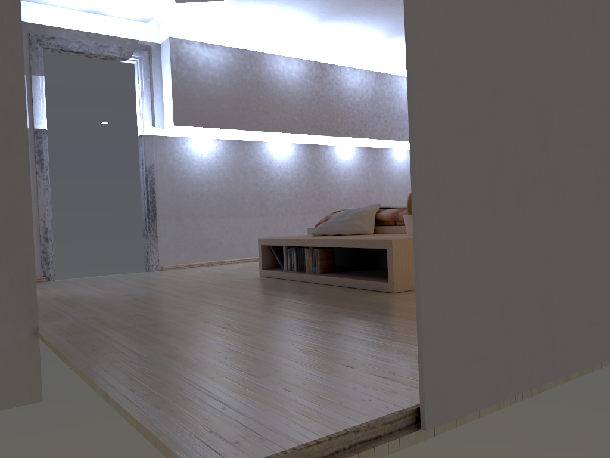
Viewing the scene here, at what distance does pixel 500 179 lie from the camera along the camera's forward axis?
1.23 metres

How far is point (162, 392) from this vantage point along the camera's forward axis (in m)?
1.41

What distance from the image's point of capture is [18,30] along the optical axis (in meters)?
2.35

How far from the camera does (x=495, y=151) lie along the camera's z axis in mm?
1222

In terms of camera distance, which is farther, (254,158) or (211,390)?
(254,158)

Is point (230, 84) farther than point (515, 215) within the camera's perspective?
Yes

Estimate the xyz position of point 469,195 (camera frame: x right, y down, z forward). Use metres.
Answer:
(0.36, -0.07, 1.17)

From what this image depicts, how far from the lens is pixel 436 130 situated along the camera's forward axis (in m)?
1.11

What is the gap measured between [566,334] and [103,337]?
1.70m

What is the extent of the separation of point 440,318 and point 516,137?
49 cm

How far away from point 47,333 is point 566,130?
7.02ft

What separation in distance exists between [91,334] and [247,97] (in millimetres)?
3699

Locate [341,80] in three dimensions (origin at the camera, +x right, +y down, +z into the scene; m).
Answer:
(0.42, -1.73, 6.16)

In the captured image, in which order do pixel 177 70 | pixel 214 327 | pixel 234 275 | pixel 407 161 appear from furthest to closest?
pixel 407 161 > pixel 177 70 > pixel 234 275 > pixel 214 327

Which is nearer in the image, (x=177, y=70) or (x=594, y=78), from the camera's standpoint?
(x=594, y=78)

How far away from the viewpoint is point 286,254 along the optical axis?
13.2ft

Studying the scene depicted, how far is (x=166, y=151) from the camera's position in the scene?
5167 millimetres

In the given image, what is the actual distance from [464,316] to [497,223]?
237 mm

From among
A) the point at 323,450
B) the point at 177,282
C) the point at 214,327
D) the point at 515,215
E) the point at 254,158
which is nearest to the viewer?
the point at 323,450

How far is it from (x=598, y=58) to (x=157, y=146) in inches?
168

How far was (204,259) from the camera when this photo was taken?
17.7 ft

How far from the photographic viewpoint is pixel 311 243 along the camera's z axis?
11.8ft

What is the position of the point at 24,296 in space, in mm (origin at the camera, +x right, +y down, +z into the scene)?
(-1252, 301, 2355)
